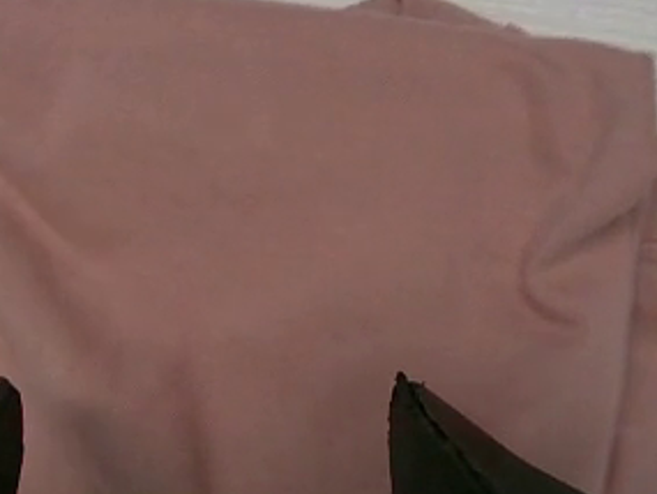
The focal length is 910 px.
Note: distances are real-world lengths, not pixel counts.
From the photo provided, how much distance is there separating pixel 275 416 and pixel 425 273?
0.04 m

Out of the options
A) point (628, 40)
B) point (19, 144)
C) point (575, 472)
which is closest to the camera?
point (575, 472)

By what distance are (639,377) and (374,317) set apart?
0.06 meters

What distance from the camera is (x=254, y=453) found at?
177 mm

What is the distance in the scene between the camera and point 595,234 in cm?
17.5

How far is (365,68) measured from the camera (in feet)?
0.61

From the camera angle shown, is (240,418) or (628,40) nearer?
(240,418)

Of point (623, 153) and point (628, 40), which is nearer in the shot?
point (623, 153)

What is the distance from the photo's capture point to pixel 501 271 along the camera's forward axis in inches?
6.89

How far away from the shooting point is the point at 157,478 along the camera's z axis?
0.581ft

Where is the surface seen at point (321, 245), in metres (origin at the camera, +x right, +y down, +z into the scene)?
(-0.002, 0.000, 0.182)

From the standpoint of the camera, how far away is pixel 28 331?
0.19 meters

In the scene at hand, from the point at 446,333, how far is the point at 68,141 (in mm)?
89

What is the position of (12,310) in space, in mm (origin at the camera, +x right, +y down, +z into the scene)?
(-68, 14, 188)

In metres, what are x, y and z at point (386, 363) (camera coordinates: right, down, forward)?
(0.011, 0.023, 0.177)

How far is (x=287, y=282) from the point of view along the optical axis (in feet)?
0.60

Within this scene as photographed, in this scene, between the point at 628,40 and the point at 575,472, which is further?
the point at 628,40

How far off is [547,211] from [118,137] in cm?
8.9

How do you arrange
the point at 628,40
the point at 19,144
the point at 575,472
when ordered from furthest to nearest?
the point at 628,40 → the point at 19,144 → the point at 575,472

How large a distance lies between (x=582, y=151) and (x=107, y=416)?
10.6cm

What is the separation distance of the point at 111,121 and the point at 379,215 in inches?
2.39

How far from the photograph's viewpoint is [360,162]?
18.3cm

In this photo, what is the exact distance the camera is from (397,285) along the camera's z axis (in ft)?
0.58
